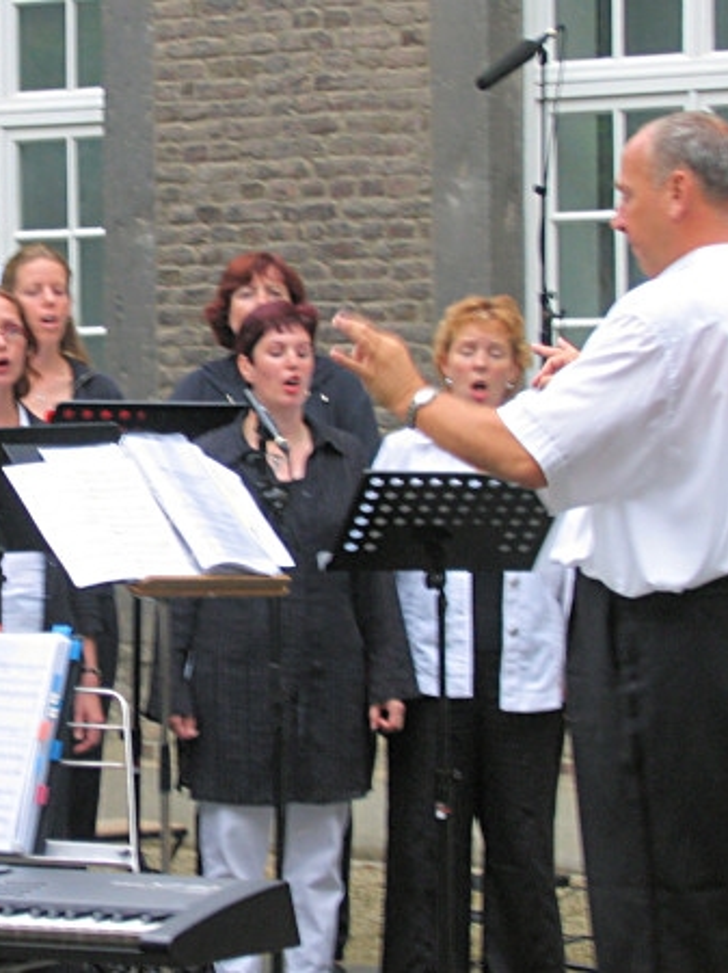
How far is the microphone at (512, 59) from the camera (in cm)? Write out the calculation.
Edge pixels: (476, 77), (556, 40)
Real span across the line of sight ≈ 33.0 cm
Span in pixels = sqrt((556 - 476)^2 + (77 - 40)^2) = 88 px
Focal length ≈ 2420 px
Depth = focal length * real span / span in pixels = 2420 * 33.0 / 88 = 907.5 cm
